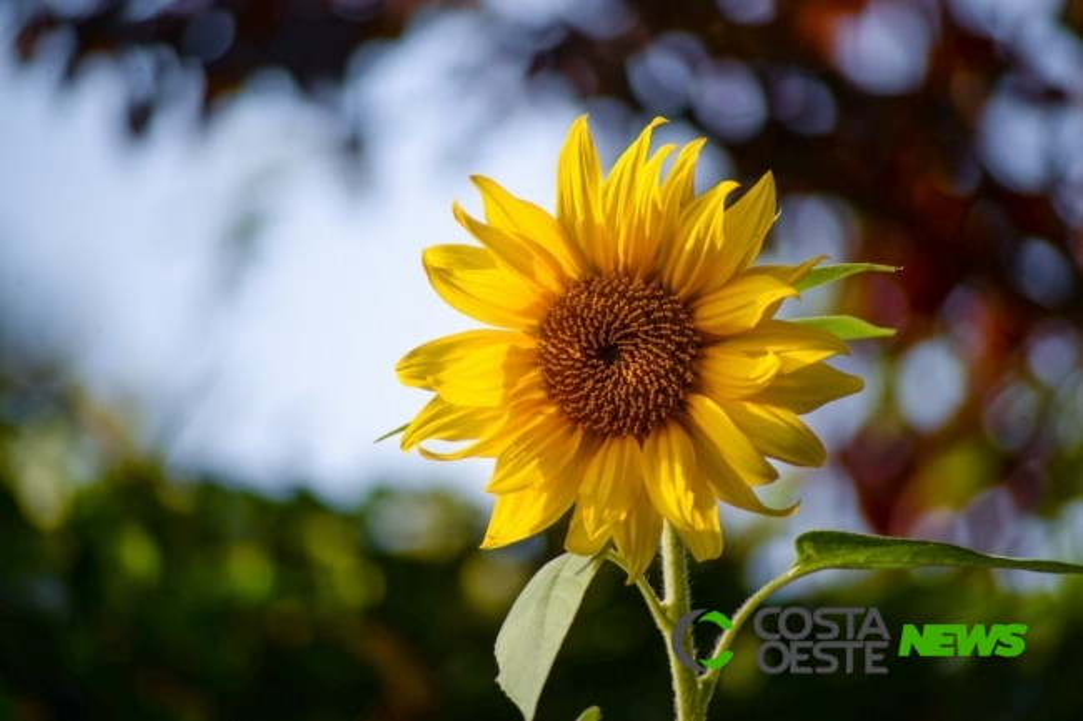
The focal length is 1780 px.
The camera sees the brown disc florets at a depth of 22.2 inches.
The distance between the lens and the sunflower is 22.1 inches.
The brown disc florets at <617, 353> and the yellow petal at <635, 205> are 1.9 inches apart.
